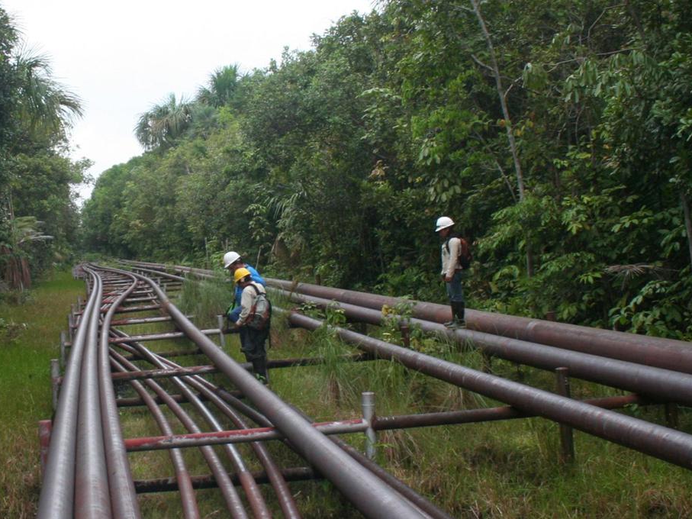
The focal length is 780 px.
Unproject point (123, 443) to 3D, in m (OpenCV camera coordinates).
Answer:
(-1.27, 1.05, 4.51)

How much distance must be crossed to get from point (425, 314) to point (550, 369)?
3.12m

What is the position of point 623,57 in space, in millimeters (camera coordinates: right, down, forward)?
(2767, -2011, 7715)

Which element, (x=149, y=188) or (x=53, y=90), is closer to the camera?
(x=53, y=90)

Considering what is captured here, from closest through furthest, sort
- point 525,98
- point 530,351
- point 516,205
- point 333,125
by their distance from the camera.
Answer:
1. point 530,351
2. point 516,205
3. point 525,98
4. point 333,125

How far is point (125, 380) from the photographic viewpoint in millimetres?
8467

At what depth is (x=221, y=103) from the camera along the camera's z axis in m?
54.9

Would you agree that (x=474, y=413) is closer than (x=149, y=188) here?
Yes

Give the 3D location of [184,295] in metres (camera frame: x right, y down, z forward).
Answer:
(-2.81, 0.63, 13.72)

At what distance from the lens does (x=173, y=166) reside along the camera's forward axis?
4419cm

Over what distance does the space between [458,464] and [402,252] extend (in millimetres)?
10278

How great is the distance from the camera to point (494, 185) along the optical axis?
11.3 meters

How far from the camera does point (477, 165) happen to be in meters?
11.7

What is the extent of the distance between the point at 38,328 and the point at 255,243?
8101 millimetres

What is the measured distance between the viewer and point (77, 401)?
5762 mm

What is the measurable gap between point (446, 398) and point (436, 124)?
538cm

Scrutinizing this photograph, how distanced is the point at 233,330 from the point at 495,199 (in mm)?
5217

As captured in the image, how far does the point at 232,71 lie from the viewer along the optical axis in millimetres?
54173

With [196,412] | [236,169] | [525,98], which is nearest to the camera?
[196,412]

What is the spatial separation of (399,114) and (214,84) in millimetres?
42748

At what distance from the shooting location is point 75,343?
914 cm

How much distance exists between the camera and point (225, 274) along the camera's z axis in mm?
13837

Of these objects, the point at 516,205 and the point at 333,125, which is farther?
the point at 333,125
